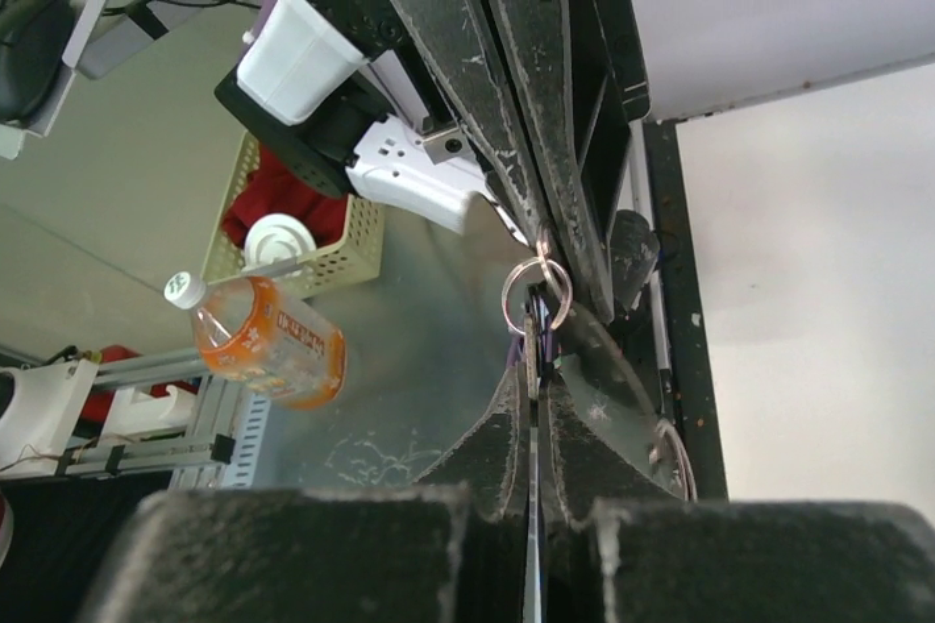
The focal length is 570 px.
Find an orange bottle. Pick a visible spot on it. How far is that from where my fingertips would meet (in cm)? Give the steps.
Where the fingertips would meet: pixel (534, 380), depth ≈ 14.9 cm
Orange bottle: pixel (270, 345), depth ≈ 53.7 cm
Forward = object depth − fingertip depth = 53.7 − 14.9 = 38.8 cm
Right of the fingertips ≈ -25.5 cm
Down from the fingertips ≈ 1.1 cm
Total distance = √(forward² + right² + down²) = √(38.8² + (-25.5)² + 1.1²) = 46.4 cm
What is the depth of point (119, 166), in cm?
120.3
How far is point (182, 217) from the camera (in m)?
1.305
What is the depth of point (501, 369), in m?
0.580
